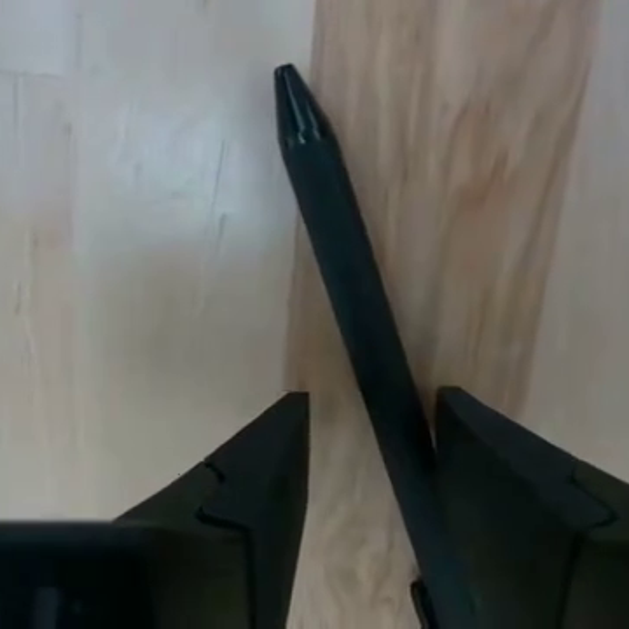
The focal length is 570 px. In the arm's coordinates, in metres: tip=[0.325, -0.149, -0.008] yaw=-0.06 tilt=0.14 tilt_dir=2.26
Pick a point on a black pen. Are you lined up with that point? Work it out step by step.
Black pen: pixel (346, 289)
Where the gripper would land: (376, 419)
Error right in the picture ≈ -0.006 m
Error up in the picture ≈ 0.027 m
Picture right, in the arm's axes = (cos(yaw), sin(yaw)) = (cos(-0.06), sin(-0.06)) = (0.998, -0.060)
Picture up, in the arm's axes = (-sin(yaw), cos(yaw)) = (0.060, 0.998)
Move = error right × picture right + error up × picture up = -0.006 × (0.998, -0.060) + 0.027 × (0.060, 0.998) = (-0.004, 0.027) m
Target = tip + move = (0.325, -0.149) + (-0.004, 0.027) = (0.321, -0.122) m
Distance to move = √((-0.004)² + 0.027²) = 0.027 m
Lined up (within 0.02 m)? 0.027 ≥ 0.02, so no
